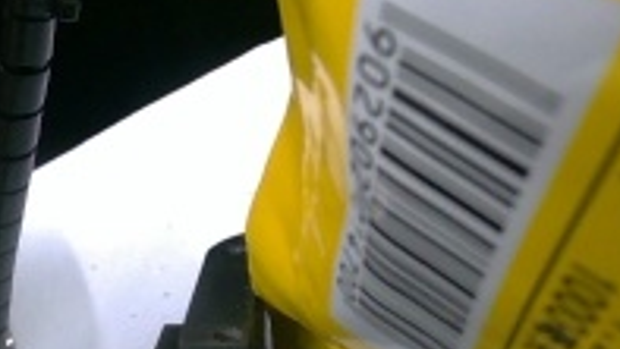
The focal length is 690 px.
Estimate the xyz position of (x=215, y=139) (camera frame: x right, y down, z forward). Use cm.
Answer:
(-4.7, -1.7, 34.6)

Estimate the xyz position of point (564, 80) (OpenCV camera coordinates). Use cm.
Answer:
(1.5, -0.5, 4.1)

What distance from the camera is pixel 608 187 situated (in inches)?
1.66

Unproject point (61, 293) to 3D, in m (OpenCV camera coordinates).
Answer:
(-0.110, 0.053, 0.298)

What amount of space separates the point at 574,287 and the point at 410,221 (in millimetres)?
14

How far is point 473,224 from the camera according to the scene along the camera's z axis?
5.1 cm

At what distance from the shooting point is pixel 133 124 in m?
0.376

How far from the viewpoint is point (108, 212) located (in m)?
0.329

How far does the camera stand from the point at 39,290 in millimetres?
302

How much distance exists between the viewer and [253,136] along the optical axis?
0.339 m

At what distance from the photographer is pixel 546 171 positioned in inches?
1.76

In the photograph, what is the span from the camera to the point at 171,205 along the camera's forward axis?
1.048ft

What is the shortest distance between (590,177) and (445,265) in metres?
0.016

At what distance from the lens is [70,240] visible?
1.055 feet
